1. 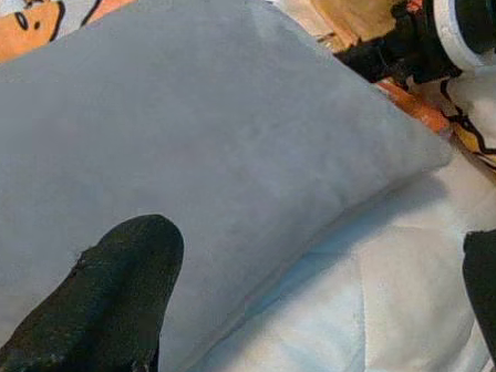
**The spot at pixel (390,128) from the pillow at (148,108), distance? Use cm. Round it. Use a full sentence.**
distance from the spot at pixel (390,128) to the pillow at (148,108) is roughly 14 cm

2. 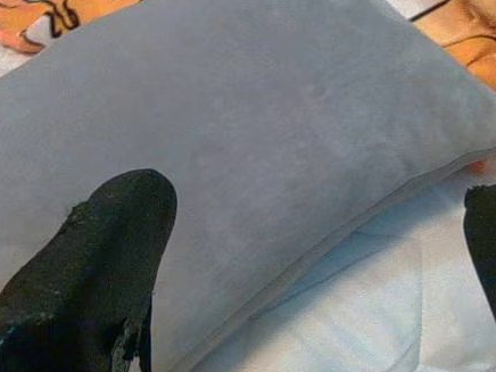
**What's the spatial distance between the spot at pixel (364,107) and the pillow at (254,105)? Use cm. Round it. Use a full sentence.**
Measured point to point, the spot at pixel (364,107) and the pillow at (254,105) are 6 cm apart.

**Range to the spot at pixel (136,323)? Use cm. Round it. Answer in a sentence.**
The camera's distance to the spot at pixel (136,323) comes out to 9 cm.

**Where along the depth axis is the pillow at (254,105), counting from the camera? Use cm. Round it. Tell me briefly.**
The pillow at (254,105) is at a depth of 24 cm.

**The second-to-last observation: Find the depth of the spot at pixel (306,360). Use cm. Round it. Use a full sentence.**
The camera sees the spot at pixel (306,360) at a depth of 29 cm.

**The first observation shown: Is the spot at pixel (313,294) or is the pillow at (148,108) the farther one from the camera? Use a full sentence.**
Comparing the spot at pixel (313,294) with the pillow at (148,108), the object at greater depth is the spot at pixel (313,294).

